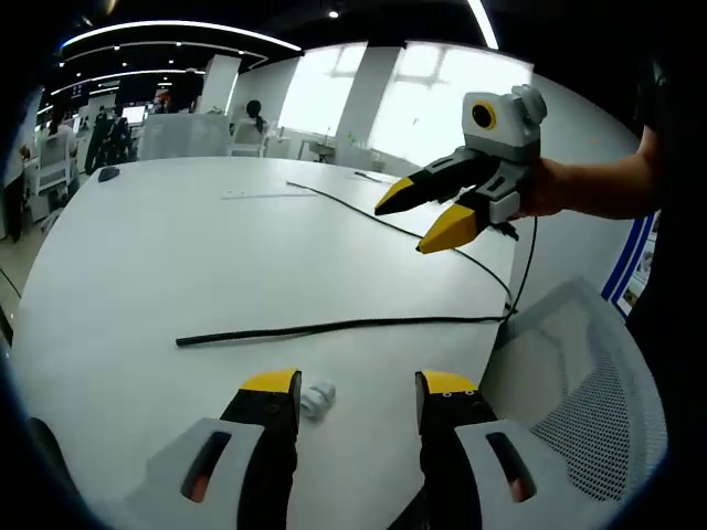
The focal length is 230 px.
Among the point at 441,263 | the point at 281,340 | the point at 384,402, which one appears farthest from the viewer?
the point at 441,263

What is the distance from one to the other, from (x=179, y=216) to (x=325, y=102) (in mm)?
4281

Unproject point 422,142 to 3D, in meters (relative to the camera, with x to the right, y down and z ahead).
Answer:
(0.829, -1.600, 2.606)

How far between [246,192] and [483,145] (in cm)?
54.2

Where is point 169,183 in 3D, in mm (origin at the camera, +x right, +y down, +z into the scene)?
(-513, -229, 452)

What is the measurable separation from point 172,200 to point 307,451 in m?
0.53

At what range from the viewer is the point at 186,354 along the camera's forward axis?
0.15 meters

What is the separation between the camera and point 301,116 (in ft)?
12.74

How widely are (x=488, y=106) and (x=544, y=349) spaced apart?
0.32 m

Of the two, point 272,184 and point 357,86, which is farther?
point 357,86

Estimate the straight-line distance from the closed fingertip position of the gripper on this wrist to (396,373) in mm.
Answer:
121

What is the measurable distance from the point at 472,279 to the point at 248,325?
1.535 ft

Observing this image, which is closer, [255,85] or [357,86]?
[357,86]

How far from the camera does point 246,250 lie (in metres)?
0.32

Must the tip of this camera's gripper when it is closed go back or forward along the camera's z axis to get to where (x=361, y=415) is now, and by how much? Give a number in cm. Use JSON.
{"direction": "forward", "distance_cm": 5.4}

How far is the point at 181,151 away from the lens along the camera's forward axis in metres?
0.74

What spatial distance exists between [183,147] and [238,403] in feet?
3.84

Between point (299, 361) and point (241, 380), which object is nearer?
point (241, 380)

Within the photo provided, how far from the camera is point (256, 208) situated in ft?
1.52

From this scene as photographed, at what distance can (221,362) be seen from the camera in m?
0.17

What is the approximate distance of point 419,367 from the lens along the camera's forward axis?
9.25 inches

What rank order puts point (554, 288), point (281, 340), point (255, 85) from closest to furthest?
point (281, 340) → point (554, 288) → point (255, 85)

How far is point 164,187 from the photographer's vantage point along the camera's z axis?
1.389 feet

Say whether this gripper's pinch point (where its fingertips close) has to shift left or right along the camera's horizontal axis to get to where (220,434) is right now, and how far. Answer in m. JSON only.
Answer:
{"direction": "left", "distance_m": 0.047}

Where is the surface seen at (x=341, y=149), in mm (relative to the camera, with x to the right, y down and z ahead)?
(-126, -943, 1692)

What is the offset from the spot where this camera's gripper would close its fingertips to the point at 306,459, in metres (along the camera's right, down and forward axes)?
(-0.040, 0.079, 0.007)

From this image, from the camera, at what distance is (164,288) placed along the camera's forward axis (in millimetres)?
199
